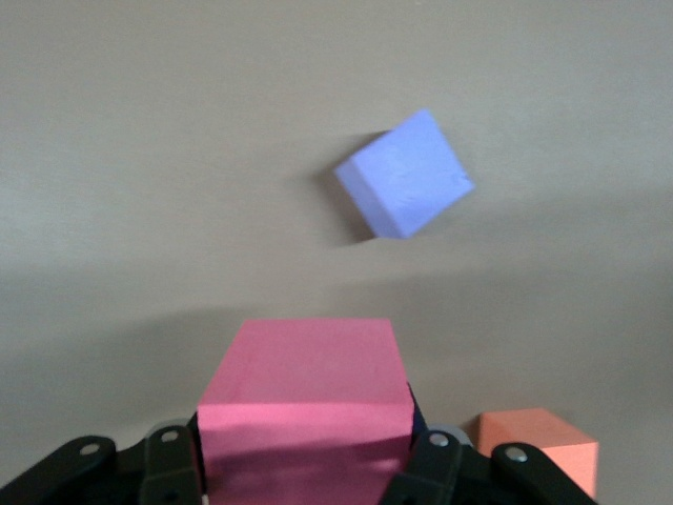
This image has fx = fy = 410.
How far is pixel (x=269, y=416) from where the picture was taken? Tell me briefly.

Looks like 4.4 inches.

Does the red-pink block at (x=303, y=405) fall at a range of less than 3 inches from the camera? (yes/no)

No.

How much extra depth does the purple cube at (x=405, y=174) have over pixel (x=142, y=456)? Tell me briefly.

My estimate is 5.9 inches.

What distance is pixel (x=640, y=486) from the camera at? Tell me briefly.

Somewhere near 15.7 inches.

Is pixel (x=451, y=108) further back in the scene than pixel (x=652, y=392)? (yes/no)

No.

